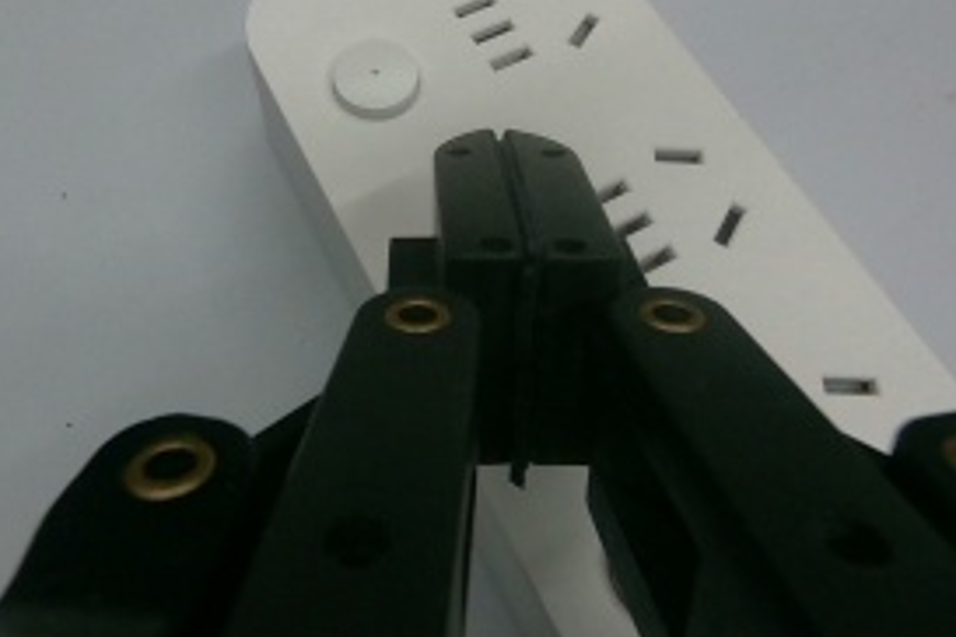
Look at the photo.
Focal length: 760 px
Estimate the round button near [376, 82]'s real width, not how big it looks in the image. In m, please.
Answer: roughly 0.014 m
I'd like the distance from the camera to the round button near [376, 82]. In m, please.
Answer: roughly 0.124 m
